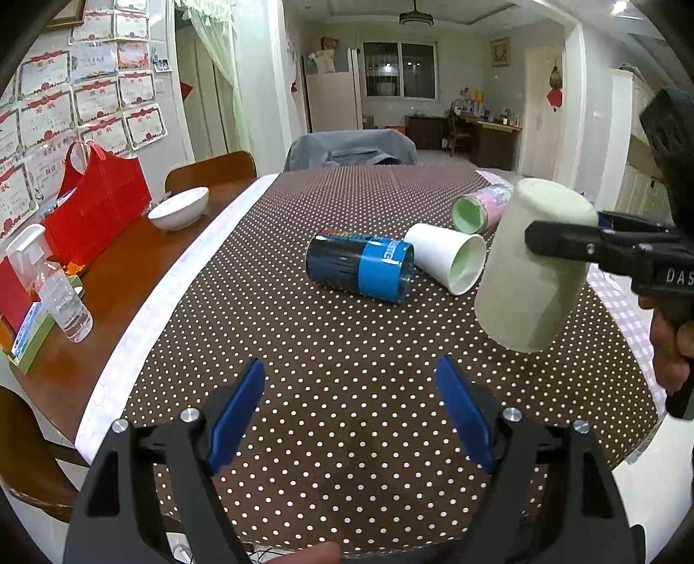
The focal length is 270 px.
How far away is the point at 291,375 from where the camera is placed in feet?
0.76

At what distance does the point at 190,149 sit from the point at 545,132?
13.692 feet

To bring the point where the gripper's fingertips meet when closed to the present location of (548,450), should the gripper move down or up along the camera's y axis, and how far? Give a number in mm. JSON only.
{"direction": "down", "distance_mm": 17}

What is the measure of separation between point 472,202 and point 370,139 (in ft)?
2.34

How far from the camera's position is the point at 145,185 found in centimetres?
69.1

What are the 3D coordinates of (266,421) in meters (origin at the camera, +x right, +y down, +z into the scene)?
(-0.069, 0.109, 0.195)

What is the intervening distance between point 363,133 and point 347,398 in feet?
3.24

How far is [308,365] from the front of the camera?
239 mm

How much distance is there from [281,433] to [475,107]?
5601mm

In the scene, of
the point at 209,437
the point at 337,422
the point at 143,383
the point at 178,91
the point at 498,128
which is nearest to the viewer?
the point at 209,437

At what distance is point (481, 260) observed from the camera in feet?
0.97

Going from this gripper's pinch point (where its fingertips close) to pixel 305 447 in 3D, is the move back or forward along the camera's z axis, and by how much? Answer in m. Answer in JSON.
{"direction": "forward", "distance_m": 0.046}

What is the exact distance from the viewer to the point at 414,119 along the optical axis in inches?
151.72

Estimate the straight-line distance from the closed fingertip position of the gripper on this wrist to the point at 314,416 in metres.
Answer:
0.10

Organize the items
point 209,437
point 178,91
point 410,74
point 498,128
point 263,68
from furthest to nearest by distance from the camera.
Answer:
point 410,74 > point 498,128 > point 263,68 > point 178,91 > point 209,437

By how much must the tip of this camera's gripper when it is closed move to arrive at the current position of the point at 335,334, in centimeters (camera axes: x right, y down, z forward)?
(-1.3, 1.0, 13.5)

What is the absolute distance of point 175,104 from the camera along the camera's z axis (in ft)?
3.20

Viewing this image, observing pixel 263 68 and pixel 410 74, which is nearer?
pixel 263 68

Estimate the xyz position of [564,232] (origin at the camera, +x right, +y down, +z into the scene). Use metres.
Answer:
(0.108, -0.029, 0.100)

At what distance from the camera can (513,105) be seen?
9.104ft

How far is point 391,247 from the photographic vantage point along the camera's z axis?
259 mm

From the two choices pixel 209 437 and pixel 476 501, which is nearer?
pixel 209 437

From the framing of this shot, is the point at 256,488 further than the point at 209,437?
Yes

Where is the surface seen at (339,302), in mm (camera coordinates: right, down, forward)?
(-10, 14, 301)

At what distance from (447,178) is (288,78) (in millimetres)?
2282

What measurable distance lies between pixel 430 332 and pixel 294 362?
13.7 cm

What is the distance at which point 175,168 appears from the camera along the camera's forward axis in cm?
111.4
